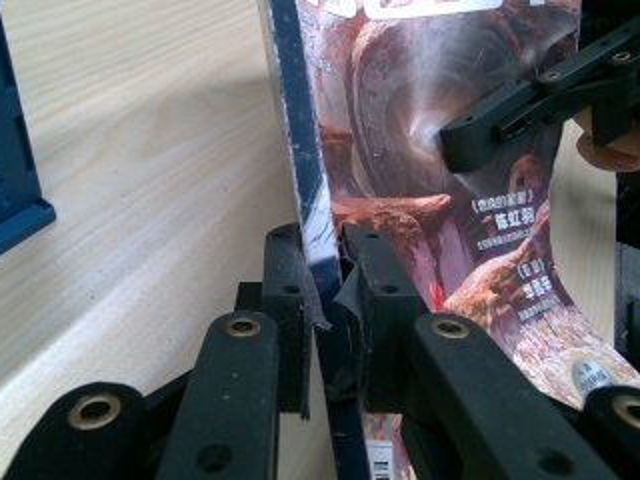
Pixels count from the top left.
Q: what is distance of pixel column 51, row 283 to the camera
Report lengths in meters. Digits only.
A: 0.152
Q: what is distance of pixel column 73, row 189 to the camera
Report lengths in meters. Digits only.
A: 0.181
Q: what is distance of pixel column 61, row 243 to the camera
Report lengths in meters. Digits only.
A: 0.163
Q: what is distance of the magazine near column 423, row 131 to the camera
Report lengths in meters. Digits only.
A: 0.185
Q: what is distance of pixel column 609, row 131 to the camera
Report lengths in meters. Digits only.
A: 0.201
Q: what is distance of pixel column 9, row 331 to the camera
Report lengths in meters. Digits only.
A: 0.137
